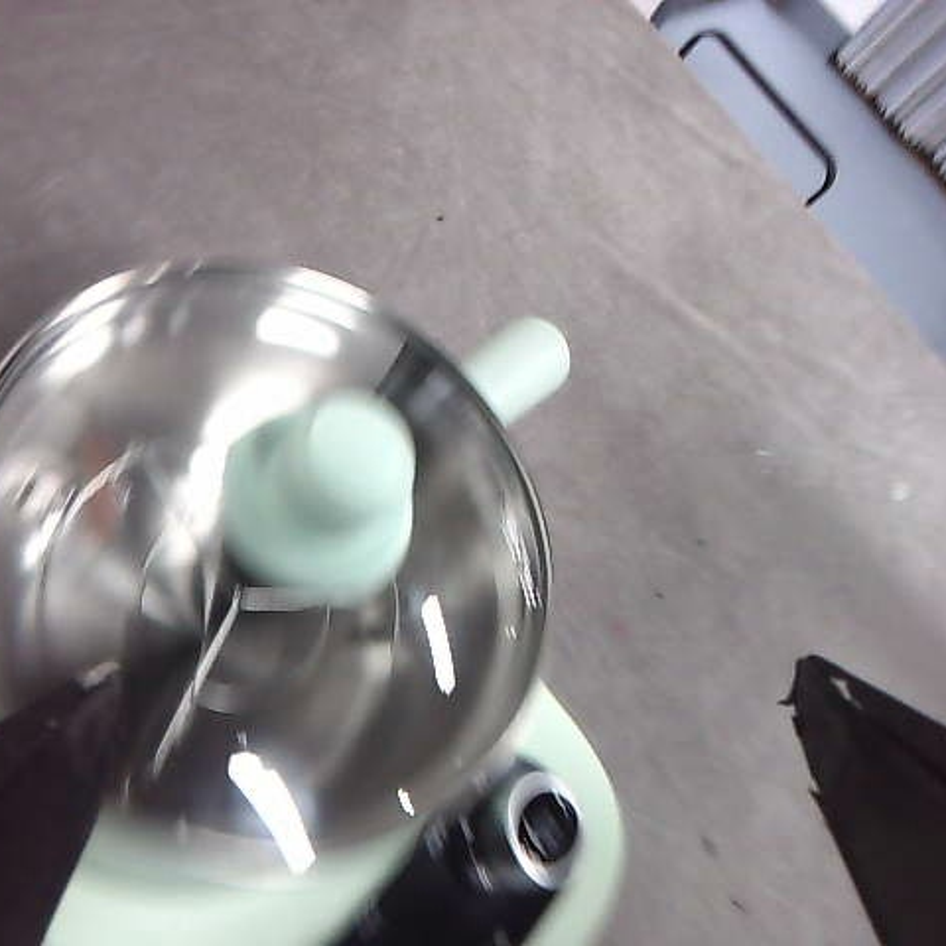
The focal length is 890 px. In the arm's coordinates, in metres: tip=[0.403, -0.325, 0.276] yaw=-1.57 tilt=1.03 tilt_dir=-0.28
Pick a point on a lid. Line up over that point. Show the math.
Lid: pixel (239, 572)
Going straight down, the gripper lands at: (276, 843)
Offset right in the picture: about -0.020 m
Offset up in the picture: about 0.054 m
Picture right, in the arm's axes = (cos(yaw), sin(yaw)) = (cos(-1.57), sin(-1.57)) = (0.001, -1.000)
Picture up, in the arm's axes = (-sin(yaw), cos(yaw)) = (1.000, 0.001)
Move = offset right * picture right + offset up * picture up = -0.020 * (0.001, -1.000) + 0.054 * (1.000, 0.001) = (0.054, 0.020) m
New position = tip + move = (0.403, -0.325) + (0.054, 0.020) = (0.457, -0.305) m
Distance to move = sqrt(0.054^2 + 0.020^2) = 0.058 m
Lined up before moving (within 0.02 m)? 0.058 >= 0.02, so no
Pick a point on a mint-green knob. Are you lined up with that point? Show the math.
Mint-green knob: pixel (322, 495)
Going straight down, the gripper lands at: (276, 843)
Offset right in the picture: about -0.009 m (as if seen from straight overhead; perspective puts the point's pixel right of the landing spot)
Offset up in the picture: about 0.063 m
Picture right, in the arm's axes = (cos(yaw), sin(yaw)) = (cos(-1.57), sin(-1.57)) = (0.001, -1.000)
Picture up, in the arm's axes = (-sin(yaw), cos(yaw)) = (1.000, 0.001)
Move = offset right * picture right + offset up * picture up = -0.009 * (0.001, -1.000) + 0.063 * (1.000, 0.001) = (0.063, 0.009) m
New position = tip + move = (0.403, -0.325) + (0.063, 0.009) = (0.466, -0.316) m
Distance to move = sqrt(0.063^2 + 0.009^2) = 0.064 m
Lined up (within 0.02 m)? 0.064 >= 0.02, so no
